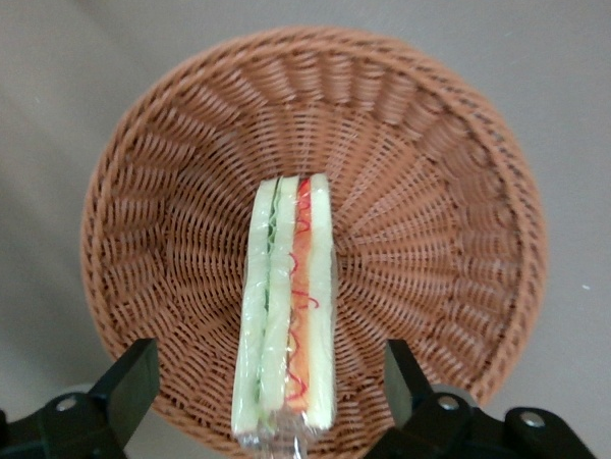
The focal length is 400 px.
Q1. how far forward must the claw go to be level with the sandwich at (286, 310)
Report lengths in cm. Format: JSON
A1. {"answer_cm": 5.2}

